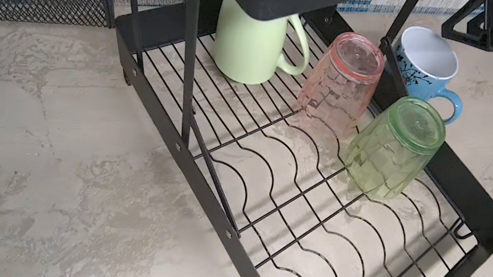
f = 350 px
Imagine showing someone this image flipped left-to-right; which object would they see farther right, the pink tumbler seen at (x=336, y=94) or the light blue mug?
the pink tumbler
For someone looking through this camera's viewfinder, is the light blue mug on their left or right?
right
Suppose the pink tumbler seen at (x=336, y=94) gets flicked horizontally so it crosses the whole picture before leaving. Does it go right or left?
left
